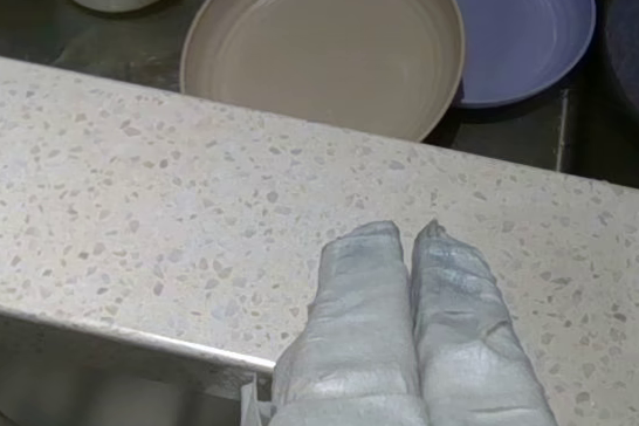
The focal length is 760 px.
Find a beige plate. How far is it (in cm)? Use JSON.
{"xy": [323, 40], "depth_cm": 51.5}
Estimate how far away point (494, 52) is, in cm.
53.9
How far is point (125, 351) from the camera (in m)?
0.242
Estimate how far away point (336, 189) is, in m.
0.259
